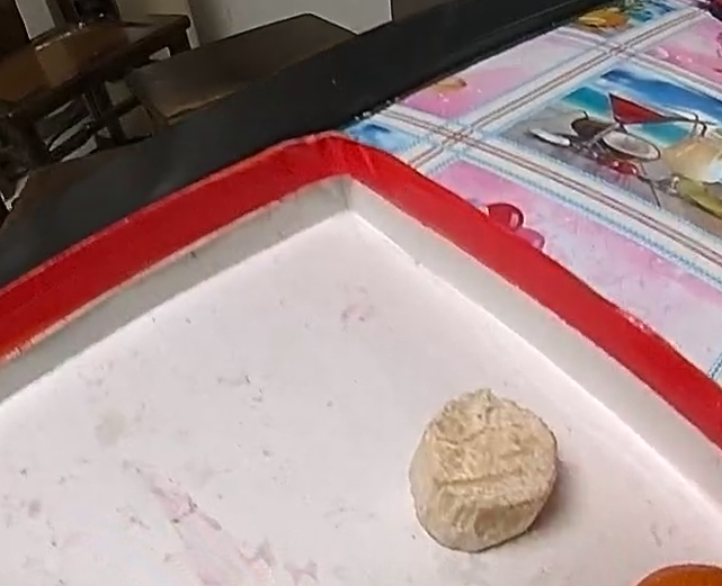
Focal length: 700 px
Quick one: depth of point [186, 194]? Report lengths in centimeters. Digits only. 21.1
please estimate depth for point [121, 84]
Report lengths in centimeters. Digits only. 126.0
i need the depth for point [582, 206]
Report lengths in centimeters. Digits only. 24.4
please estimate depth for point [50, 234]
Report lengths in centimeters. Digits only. 25.8
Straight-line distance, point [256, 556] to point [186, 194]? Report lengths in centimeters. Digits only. 11.6
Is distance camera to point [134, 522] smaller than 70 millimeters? No
